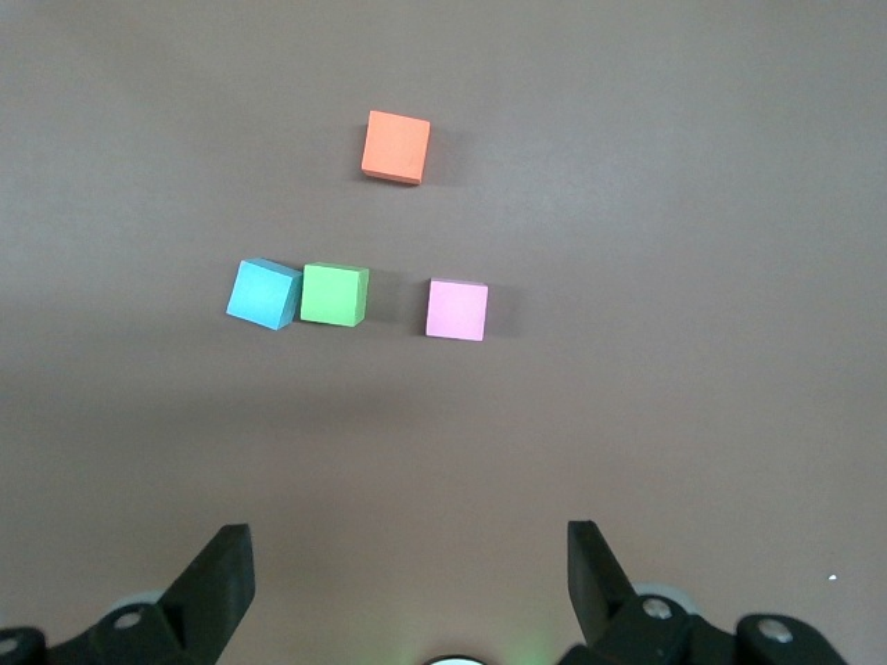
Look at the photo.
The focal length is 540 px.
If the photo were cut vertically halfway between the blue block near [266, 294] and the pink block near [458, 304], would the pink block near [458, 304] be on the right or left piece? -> right
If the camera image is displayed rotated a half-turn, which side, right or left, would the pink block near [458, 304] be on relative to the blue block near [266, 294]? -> left
